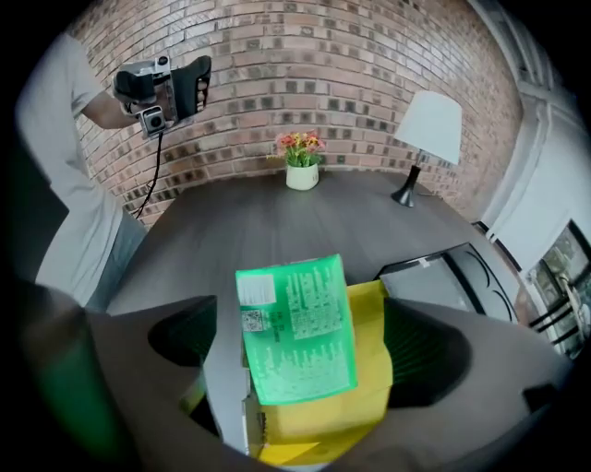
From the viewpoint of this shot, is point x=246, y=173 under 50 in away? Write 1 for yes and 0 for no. 1
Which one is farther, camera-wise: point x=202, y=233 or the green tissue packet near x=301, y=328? point x=202, y=233
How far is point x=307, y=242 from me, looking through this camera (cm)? 30.2
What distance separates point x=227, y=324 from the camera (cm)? 17.8
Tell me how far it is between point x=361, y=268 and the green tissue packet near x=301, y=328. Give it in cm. 19.0
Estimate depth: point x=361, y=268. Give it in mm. 250
